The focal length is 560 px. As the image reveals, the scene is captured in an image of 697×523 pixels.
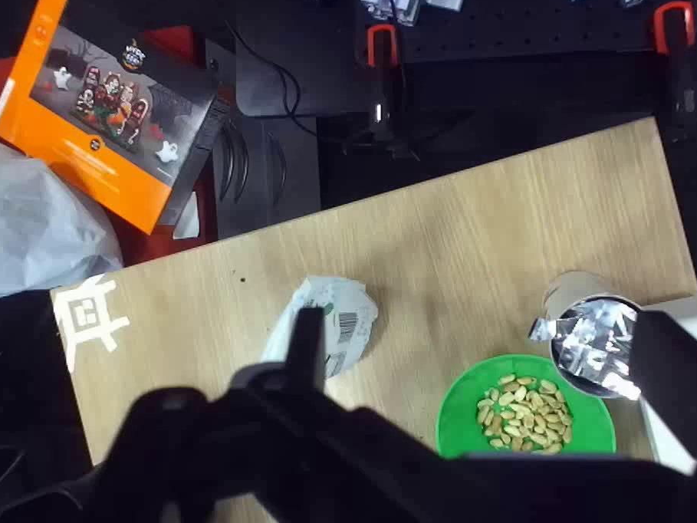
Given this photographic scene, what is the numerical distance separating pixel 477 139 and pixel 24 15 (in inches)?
49.55

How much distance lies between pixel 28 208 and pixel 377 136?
56.8 centimetres

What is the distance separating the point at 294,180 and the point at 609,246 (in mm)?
667

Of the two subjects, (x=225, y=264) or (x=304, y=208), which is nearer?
(x=225, y=264)

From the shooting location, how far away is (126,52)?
85.0cm

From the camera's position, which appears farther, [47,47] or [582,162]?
[47,47]

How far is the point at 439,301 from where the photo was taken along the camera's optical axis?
0.599m

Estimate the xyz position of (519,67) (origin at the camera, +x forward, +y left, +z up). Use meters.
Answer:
(0.544, -0.168, 0.191)

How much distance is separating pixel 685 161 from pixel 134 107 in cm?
109.8

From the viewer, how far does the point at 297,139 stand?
1102 millimetres

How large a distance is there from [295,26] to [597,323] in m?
0.427

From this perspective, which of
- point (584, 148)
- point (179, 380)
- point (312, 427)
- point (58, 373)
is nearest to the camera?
point (312, 427)

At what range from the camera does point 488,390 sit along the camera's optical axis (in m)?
0.575

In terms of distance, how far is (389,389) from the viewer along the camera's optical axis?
2.042ft

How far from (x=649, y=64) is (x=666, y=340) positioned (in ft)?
1.544

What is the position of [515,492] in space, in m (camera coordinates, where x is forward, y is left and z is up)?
(0.080, -0.024, -0.033)

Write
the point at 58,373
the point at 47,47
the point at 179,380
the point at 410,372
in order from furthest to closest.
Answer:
the point at 58,373 > the point at 47,47 > the point at 179,380 > the point at 410,372

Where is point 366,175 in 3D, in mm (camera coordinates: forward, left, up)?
(1217, -39, 187)

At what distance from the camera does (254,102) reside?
1.991ft

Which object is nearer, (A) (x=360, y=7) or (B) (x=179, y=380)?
(A) (x=360, y=7)

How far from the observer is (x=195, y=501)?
0.106 metres

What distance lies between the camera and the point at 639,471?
0.298 feet

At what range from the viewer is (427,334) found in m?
0.605
